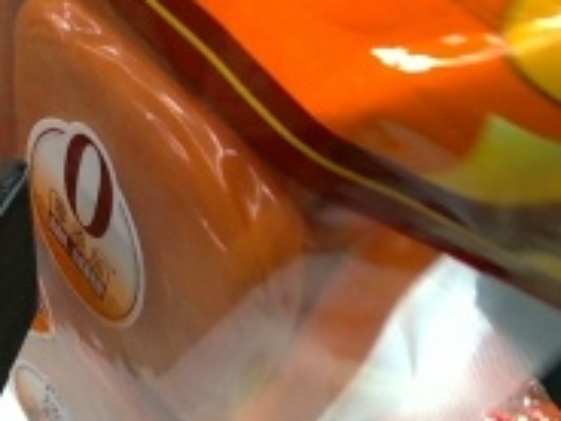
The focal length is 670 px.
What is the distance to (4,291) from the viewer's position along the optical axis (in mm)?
83

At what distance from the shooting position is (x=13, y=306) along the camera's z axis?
3.40 inches

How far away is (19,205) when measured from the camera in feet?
0.284

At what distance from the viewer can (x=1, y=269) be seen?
3.22 inches
